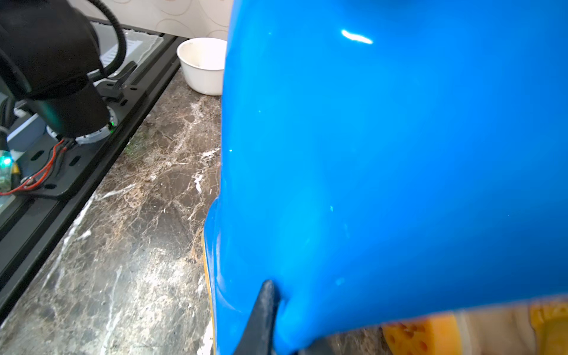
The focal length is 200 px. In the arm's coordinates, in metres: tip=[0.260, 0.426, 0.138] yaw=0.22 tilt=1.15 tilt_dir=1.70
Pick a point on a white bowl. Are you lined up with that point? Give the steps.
White bowl: pixel (202, 52)
Going straight down, the gripper lands at: (258, 318)
Gap right in the picture ≈ -0.148 m
Gap up in the picture ≈ 0.395 m
Picture right, in the arm's axes = (cos(yaw), sin(yaw)) = (cos(0.22), sin(0.22)) = (0.976, 0.218)
Picture up, in the arm's axes = (-sin(yaw), cos(yaw)) = (-0.218, 0.976)
Move = gap right × picture right + gap up × picture up = -0.148 × (0.976, 0.218) + 0.395 × (-0.218, 0.976) = (-0.231, 0.353) m
Goal = tip + move = (0.260, 0.426) + (-0.231, 0.353) = (0.029, 0.779) m
Distance to move = √((-0.231)² + 0.353²) = 0.422 m
Lined up (within 0.02 m)? 0.422 ≥ 0.02, so no
